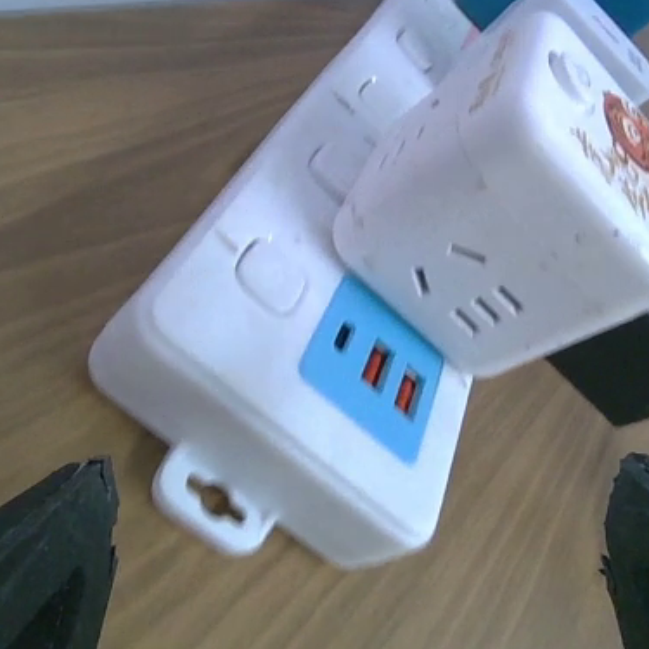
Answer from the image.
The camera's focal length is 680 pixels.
- If someone viewed this photo upside down, would the black plug at (642, 355) look higher than the white cube at (521, 199) to them?
A. no
B. yes
- B
- Which side of the black plug at (642, 355), right or left, should a spoon go if it must sit between the black plug at (642, 355) and the white cube at (521, 199) in the picture?
A. left
B. right
- A
- If you scanned the image starting at its right edge, which would you reach last, the black plug at (642, 355) or the white cube at (521, 199)?
A. the white cube
B. the black plug
- A
